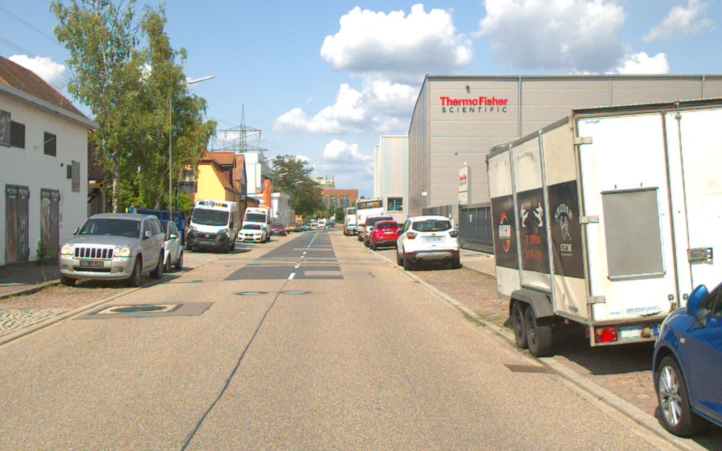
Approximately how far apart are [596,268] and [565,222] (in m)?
0.82

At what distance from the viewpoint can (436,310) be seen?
16.4 meters

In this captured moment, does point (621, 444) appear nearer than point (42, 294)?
Yes

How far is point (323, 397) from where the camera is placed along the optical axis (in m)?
7.91

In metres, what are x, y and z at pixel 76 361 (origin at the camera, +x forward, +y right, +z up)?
(10.29, -3.34, -1.53)

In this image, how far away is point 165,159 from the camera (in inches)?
1937

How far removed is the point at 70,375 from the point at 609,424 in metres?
5.56

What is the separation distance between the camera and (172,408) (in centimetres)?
746

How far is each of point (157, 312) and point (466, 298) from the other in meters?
6.72

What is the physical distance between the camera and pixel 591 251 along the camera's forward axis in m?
9.15

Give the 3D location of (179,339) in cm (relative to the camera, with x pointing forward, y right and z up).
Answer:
(1198, -247, -148)

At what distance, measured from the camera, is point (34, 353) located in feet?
36.2

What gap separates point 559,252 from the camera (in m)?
10.4

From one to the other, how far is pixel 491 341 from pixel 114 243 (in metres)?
11.9

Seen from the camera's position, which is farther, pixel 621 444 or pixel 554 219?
pixel 554 219

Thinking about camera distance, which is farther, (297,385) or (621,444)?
(297,385)

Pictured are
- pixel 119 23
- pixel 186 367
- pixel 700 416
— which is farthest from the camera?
pixel 119 23

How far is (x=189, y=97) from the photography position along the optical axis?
52439 millimetres

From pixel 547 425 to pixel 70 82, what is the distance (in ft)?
119

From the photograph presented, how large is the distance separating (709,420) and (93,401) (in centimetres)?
515

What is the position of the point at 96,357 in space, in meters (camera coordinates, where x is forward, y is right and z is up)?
(10.65, -3.21, -1.53)

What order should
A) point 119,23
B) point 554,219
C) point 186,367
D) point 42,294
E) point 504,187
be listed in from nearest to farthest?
point 186,367 → point 554,219 → point 504,187 → point 42,294 → point 119,23

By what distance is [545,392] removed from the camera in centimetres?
854
